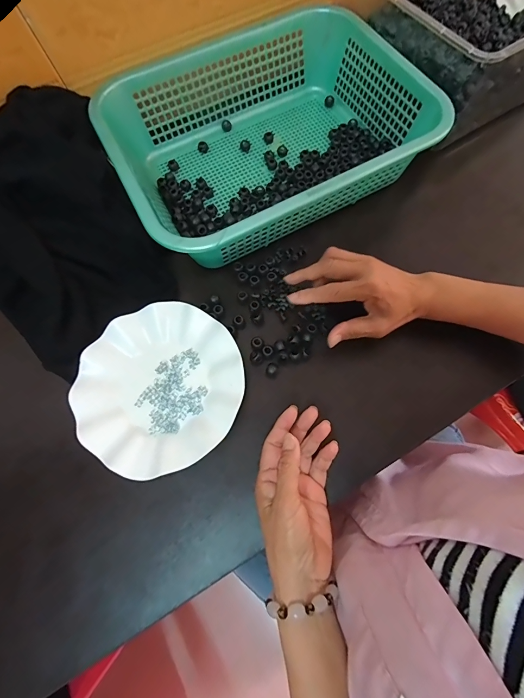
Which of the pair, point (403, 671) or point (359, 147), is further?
point (359, 147)

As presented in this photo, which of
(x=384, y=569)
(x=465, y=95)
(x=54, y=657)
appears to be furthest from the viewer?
(x=465, y=95)

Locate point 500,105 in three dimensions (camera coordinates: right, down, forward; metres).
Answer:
(0.347, -0.354, 0.431)

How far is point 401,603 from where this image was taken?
216 millimetres

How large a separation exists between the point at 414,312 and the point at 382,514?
211mm

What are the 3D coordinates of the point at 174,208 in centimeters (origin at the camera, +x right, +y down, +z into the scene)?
(-12.1, -19.5, 43.5)

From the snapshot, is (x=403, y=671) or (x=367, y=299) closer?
(x=403, y=671)

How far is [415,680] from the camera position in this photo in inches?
7.05

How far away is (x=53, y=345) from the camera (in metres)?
0.36

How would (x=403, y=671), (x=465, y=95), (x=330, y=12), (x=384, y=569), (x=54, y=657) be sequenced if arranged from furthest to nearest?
(x=330, y=12), (x=465, y=95), (x=54, y=657), (x=384, y=569), (x=403, y=671)

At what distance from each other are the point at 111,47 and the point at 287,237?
33.0cm

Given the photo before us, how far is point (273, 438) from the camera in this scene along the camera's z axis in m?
0.34

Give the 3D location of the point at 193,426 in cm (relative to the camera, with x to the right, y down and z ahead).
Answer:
(-7.5, 8.3, 36.2)

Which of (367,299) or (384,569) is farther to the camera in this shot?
(367,299)

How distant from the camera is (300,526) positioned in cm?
28.3

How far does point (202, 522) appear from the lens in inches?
13.47

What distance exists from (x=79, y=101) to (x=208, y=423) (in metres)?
0.43

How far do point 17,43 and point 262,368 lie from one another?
0.47 metres

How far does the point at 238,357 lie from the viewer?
1.210ft

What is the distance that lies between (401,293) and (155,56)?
45.8 cm

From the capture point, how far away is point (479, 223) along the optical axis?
422 mm

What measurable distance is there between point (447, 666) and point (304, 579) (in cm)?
12.1

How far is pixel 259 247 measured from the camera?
417mm
